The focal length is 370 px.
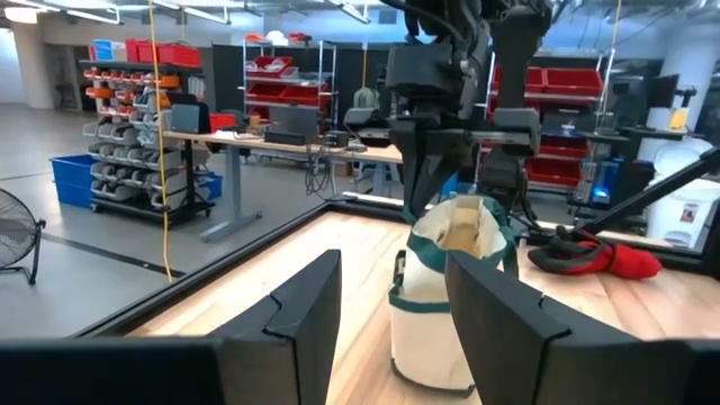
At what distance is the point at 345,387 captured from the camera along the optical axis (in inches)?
13.08

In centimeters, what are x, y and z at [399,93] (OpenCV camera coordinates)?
(3.3, -9.9, 32.2)

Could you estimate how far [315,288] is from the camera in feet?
0.26

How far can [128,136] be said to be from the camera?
8.928ft

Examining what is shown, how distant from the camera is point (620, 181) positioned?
10.693 ft

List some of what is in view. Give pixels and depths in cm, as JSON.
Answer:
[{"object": "bag", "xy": [425, 338], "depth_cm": 29.2}]

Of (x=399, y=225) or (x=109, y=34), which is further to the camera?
(x=109, y=34)

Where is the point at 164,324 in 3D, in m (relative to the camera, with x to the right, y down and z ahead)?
(-0.221, 0.132, 0.402)

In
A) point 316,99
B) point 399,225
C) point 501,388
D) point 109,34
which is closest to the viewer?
point 501,388

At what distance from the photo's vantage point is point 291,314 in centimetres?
6.8

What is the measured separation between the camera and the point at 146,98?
256.4 cm

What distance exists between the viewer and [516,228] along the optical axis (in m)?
0.73

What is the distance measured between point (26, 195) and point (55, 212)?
0.61 metres

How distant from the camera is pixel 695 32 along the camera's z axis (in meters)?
3.52

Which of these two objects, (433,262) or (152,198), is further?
(152,198)

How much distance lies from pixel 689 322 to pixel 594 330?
23.09 inches

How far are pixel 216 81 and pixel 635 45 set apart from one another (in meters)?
4.73

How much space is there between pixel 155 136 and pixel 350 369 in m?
2.80
